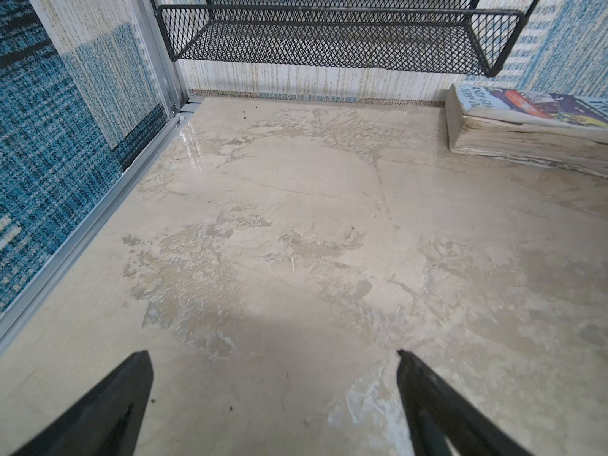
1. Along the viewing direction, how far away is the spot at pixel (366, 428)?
14.8 cm.
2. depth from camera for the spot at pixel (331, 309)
18.7 cm.
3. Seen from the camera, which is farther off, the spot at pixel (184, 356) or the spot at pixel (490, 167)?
The spot at pixel (490, 167).
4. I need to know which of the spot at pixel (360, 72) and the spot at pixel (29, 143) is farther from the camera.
The spot at pixel (360, 72).
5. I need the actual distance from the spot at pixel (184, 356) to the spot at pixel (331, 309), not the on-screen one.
10.4 cm.
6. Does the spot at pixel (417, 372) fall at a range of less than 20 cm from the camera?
Yes.
